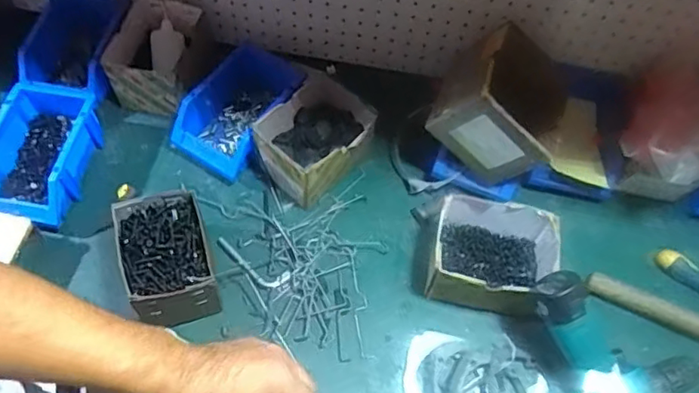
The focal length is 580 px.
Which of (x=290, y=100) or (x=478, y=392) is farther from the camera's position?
(x=290, y=100)

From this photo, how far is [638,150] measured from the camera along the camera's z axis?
736 millimetres

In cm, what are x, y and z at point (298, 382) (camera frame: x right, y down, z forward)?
(-4.3, 15.6, 48.8)

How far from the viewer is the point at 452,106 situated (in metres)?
0.719

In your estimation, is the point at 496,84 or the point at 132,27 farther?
the point at 132,27

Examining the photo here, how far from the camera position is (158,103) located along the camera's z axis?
2.799 feet

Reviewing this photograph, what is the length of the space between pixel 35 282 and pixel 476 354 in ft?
1.621

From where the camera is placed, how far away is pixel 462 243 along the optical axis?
0.780 meters

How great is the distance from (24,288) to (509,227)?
0.579 meters

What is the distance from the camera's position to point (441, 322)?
0.758 meters

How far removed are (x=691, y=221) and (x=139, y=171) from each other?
794 mm

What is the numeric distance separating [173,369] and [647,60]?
0.765 meters

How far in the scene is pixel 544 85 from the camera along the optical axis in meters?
0.778

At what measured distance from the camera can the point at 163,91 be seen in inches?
32.79

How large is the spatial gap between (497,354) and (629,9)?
0.487 m

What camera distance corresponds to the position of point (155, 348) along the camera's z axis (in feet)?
1.475

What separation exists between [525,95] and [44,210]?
2.143 feet

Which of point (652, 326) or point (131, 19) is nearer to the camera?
point (652, 326)

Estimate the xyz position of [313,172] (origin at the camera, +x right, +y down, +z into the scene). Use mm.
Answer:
(-46, -31, 750)

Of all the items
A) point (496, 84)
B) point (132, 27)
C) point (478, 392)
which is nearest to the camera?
point (478, 392)

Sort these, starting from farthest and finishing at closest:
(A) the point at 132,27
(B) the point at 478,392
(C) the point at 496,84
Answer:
(A) the point at 132,27, (C) the point at 496,84, (B) the point at 478,392

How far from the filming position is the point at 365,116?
82.4 centimetres

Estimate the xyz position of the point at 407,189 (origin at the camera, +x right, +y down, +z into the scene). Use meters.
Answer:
(0.084, -0.010, 0.848)
